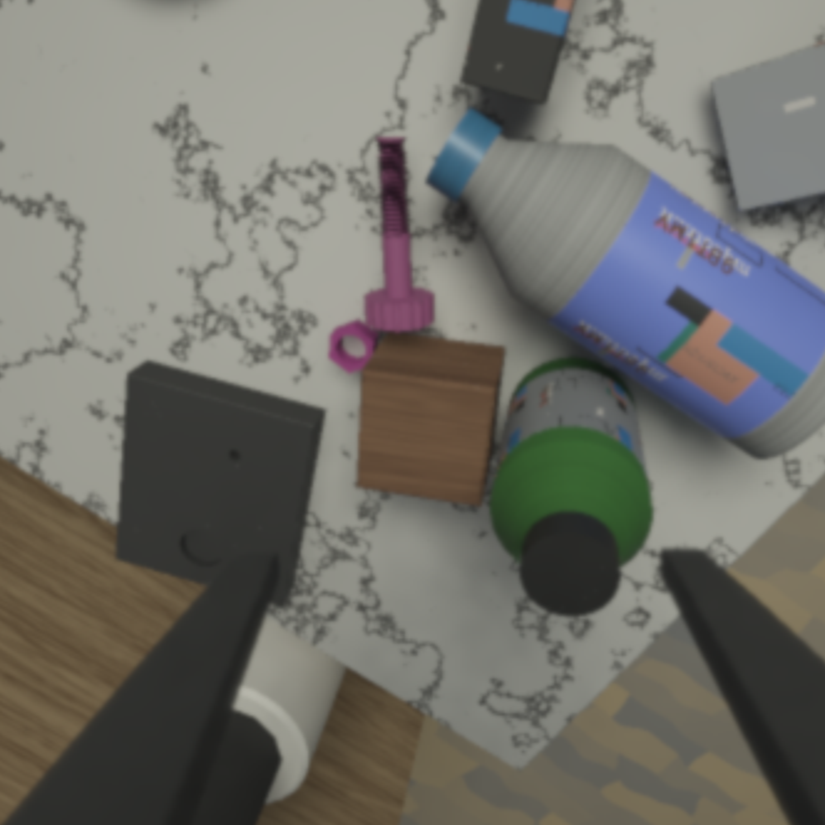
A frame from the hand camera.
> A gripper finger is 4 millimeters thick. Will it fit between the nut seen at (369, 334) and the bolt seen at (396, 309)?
yes
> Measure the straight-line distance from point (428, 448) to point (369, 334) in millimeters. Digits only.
63
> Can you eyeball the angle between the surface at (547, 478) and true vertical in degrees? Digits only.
32
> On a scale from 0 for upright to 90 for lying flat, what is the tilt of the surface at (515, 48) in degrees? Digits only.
90
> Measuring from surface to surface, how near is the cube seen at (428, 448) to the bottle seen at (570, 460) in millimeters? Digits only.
4
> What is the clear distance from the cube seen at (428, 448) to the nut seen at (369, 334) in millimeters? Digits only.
5
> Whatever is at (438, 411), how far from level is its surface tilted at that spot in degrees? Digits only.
0
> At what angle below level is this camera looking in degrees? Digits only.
64
